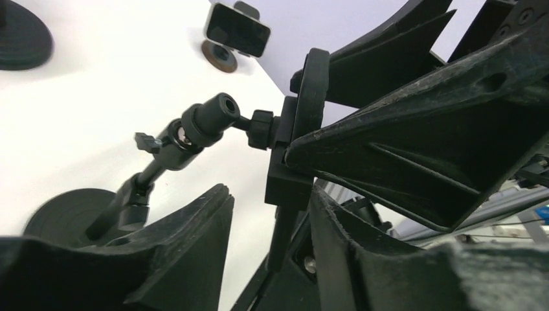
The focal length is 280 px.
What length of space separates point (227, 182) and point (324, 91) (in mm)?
383

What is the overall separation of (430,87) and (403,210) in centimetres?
5.4

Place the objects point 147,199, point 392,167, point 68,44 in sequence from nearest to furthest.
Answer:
point 392,167 < point 147,199 < point 68,44

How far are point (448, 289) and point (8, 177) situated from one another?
1.278 feet

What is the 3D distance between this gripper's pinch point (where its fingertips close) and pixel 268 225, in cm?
36.3

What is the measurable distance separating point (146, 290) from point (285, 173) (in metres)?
0.09

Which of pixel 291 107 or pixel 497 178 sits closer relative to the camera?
pixel 497 178

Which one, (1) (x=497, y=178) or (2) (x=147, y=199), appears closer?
(1) (x=497, y=178)

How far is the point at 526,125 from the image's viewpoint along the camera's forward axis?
3.69 inches

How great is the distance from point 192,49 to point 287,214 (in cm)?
54.7

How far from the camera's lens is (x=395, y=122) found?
10.6cm

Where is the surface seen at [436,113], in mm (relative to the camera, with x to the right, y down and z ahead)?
(56, -16, 98)

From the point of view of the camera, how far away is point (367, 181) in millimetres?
127

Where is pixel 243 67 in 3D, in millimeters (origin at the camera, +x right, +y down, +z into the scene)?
(-86, -228, 698)

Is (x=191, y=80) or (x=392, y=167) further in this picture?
(x=191, y=80)

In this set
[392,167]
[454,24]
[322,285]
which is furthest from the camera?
[454,24]

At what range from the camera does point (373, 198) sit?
4.96 inches

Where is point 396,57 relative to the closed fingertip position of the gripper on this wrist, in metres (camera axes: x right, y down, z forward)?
(0.079, -0.080, 0.026)

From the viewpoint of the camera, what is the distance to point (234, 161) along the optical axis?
516mm

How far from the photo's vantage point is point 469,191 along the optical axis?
4.29 inches

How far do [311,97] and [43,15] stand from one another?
1.582 ft

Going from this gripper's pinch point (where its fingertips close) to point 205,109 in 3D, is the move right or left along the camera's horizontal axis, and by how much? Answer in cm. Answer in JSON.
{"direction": "left", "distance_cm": 3.7}

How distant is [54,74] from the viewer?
368mm

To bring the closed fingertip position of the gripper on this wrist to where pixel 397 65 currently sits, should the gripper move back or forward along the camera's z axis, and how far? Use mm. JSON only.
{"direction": "forward", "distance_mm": 29}

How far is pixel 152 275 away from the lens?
59 mm

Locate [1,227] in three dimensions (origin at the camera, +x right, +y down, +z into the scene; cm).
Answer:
(-26.3, 6.5, 26.4)

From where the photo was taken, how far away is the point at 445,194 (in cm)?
11.8
